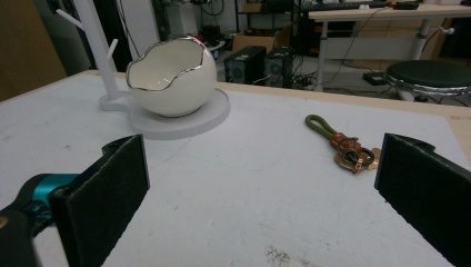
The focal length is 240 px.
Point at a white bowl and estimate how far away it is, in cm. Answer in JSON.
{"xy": [180, 80], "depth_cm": 31.6}
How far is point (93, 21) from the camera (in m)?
0.386
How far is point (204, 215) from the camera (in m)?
0.230
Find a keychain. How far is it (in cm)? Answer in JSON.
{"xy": [356, 158], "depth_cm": 26.4}
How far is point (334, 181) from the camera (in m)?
0.254
